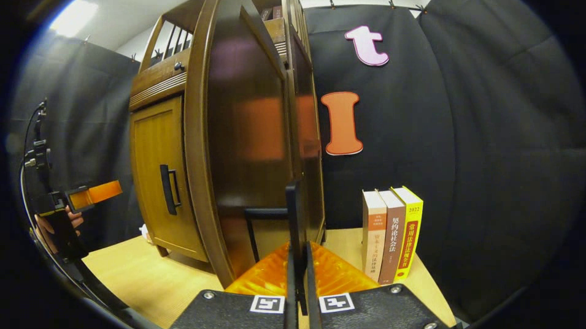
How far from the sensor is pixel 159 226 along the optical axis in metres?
0.50

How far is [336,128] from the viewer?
2.791 feet

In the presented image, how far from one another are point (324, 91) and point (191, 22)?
0.78 metres

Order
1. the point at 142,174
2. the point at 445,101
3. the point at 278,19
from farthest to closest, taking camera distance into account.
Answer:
the point at 445,101, the point at 142,174, the point at 278,19

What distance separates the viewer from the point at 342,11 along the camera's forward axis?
778 millimetres

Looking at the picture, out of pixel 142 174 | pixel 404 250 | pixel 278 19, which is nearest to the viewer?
pixel 278 19

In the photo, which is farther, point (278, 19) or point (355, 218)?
point (355, 218)

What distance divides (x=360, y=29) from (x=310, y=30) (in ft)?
0.90

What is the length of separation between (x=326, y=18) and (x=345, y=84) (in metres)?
0.52

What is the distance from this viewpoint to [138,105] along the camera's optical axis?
455 mm

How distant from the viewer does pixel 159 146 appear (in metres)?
0.45

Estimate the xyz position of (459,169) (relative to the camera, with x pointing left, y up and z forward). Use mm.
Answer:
(-765, -44, 661)

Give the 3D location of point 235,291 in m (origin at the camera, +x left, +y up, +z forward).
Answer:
(0.030, -0.077, 0.080)

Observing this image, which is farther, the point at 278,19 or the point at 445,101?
the point at 445,101

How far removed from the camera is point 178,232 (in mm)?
475

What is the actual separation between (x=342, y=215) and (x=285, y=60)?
0.79 meters

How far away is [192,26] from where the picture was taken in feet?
2.08

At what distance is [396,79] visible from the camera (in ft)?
2.45

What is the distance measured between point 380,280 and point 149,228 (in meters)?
0.75

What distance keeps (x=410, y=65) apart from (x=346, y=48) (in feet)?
1.11

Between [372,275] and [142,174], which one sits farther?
[142,174]

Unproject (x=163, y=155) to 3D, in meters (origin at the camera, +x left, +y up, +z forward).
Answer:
(0.354, 0.020, 0.451)

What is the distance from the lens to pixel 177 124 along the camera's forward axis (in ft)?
1.40
